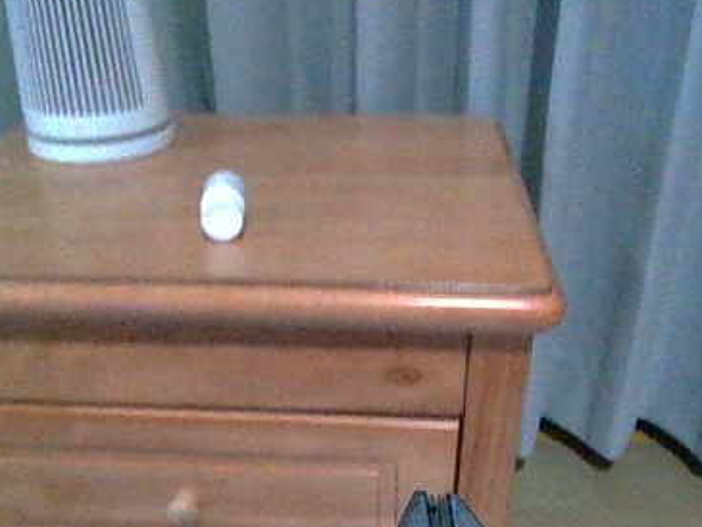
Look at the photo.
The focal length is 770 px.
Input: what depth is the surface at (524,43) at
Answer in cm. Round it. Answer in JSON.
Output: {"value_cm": 81}
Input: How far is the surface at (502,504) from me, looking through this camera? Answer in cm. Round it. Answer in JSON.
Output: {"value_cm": 49}
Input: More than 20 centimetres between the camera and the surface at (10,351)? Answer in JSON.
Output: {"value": true}
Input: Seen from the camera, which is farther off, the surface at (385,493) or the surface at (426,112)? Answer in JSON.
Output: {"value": "surface at (426,112)"}
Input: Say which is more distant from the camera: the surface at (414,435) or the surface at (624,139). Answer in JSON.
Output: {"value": "surface at (624,139)"}
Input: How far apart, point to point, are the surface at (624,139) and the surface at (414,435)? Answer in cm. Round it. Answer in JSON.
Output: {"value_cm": 53}
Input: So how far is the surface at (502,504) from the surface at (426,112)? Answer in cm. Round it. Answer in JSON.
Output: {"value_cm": 49}
